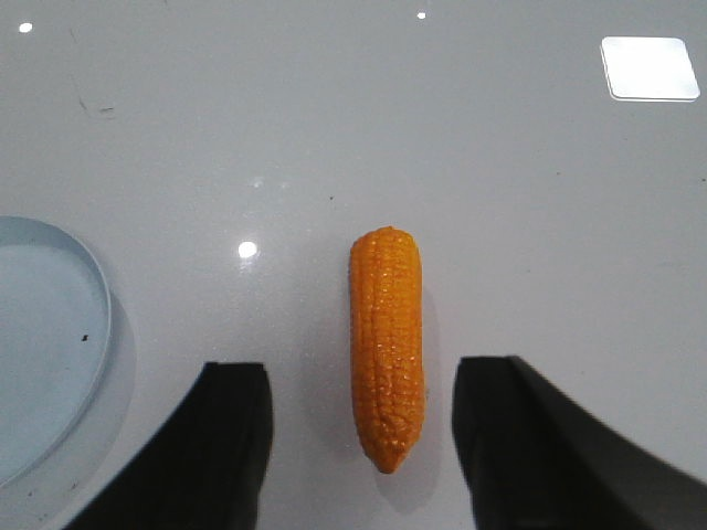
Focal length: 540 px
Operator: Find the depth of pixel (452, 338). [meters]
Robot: About 0.333 meters
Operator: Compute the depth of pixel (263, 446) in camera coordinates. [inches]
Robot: About 4.0 inches
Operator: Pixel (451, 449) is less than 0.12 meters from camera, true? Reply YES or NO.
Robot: NO
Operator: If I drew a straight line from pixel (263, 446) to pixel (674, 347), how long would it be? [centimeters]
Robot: About 30.7 centimeters
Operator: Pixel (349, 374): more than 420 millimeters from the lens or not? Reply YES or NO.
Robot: NO
